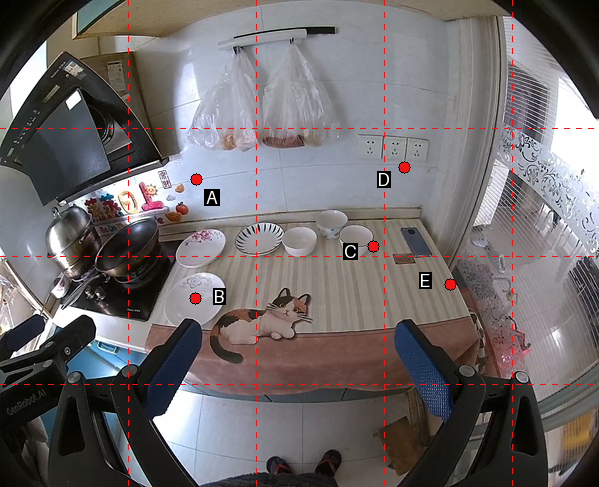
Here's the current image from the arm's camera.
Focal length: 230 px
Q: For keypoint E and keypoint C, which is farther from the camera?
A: Keypoint C is the more distant one.
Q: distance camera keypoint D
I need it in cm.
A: Roughly 74.3 cm from the viewpoint.
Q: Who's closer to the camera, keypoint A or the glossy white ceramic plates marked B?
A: The glossy white ceramic plates marked B is closer to the camera.
